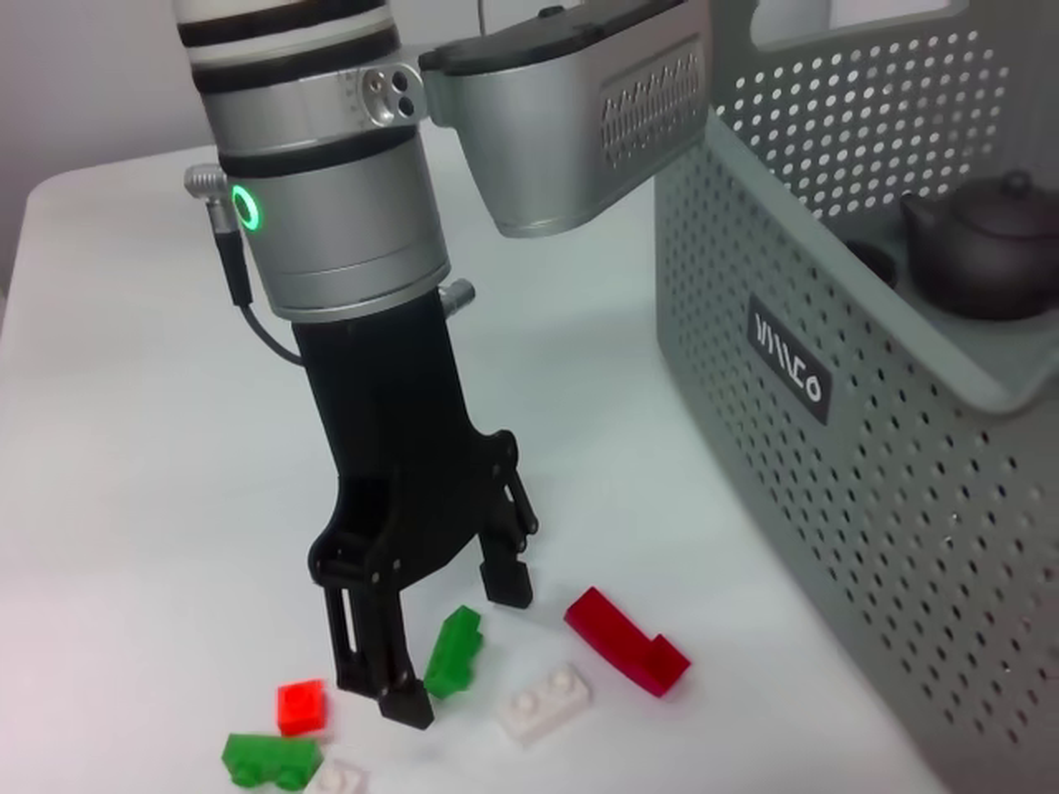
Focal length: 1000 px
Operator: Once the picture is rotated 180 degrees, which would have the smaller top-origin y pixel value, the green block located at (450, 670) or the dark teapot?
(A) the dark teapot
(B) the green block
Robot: B
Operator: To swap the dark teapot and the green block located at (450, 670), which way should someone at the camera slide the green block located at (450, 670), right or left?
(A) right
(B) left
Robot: A
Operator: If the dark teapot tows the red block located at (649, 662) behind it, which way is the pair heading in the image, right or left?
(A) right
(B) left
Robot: A
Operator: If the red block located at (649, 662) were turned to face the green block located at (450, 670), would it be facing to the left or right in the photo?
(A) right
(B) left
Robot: B
